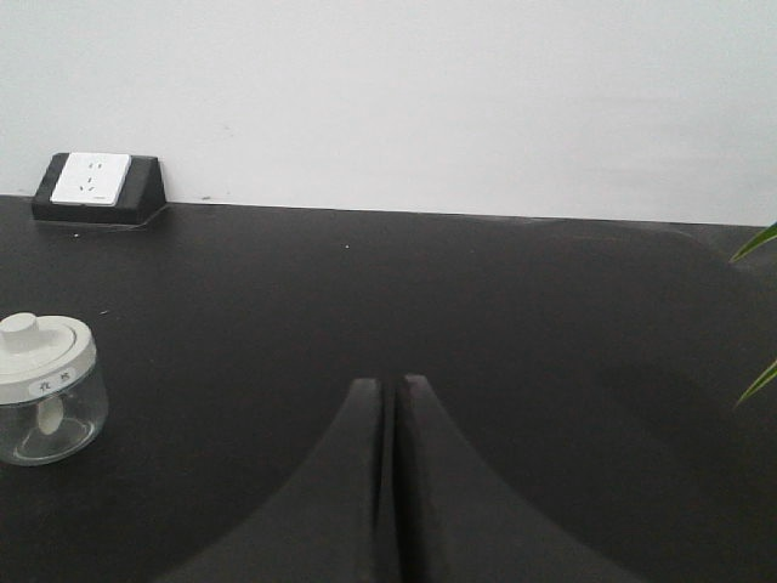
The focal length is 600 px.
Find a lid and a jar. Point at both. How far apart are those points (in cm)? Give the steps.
Lid: at (46, 351), depth ≈ 40.6 cm
Jar: at (52, 389), depth ≈ 39.5 cm
Difference across the image ≈ 2.5 cm
Depth difference = 40.6 - 39.5 = 1.1 cm
Distance = sqrt(difference across the image^2 + depth difference^2) = sqrt(2.5^2 + 1.1^2) = 2.7 cm
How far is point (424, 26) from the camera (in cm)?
76.1
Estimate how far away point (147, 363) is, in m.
0.538
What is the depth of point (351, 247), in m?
0.765
